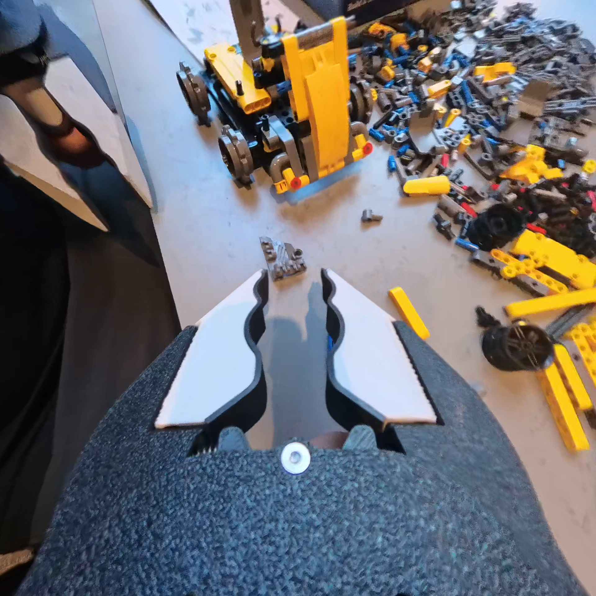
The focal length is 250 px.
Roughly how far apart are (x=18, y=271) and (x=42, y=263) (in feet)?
0.07

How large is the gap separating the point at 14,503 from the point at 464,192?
440mm

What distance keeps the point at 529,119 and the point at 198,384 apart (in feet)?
1.10

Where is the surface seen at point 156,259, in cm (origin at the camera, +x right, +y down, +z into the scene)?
(-15.3, -4.2, 27.2)

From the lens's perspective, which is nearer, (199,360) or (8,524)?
(199,360)

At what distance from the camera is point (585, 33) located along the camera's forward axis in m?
0.28

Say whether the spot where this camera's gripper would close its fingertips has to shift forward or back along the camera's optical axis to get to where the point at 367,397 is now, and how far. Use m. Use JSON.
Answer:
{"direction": "back", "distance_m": 0.084}

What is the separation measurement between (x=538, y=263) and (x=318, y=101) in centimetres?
19.0

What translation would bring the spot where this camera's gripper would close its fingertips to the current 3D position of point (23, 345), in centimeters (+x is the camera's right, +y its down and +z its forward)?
(-23.1, 5.4, 5.8)

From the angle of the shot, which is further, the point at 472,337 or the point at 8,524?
the point at 8,524

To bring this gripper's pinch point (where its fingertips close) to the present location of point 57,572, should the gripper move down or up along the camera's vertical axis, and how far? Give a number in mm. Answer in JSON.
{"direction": "down", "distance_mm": 58}

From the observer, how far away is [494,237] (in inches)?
7.15

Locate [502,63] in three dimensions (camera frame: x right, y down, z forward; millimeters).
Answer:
(198, -228, 243)

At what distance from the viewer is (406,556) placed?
4.0cm

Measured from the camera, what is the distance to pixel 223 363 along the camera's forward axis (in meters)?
0.08

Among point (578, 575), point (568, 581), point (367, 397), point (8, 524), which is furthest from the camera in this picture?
point (8, 524)

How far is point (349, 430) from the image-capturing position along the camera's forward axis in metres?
0.07

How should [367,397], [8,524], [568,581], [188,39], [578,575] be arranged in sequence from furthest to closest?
[188,39] > [8,524] > [578,575] > [367,397] > [568,581]

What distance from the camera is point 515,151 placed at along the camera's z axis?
0.719 ft

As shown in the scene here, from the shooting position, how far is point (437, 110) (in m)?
0.21

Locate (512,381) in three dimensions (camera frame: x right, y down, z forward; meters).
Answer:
(0.143, 0.055, 0.167)

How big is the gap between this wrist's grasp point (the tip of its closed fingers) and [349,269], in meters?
0.06

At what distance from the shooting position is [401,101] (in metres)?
0.23

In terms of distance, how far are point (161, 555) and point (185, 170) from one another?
243 mm

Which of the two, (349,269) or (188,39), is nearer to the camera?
(349,269)

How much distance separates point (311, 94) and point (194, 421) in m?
0.18

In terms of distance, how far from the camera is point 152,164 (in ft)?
0.71
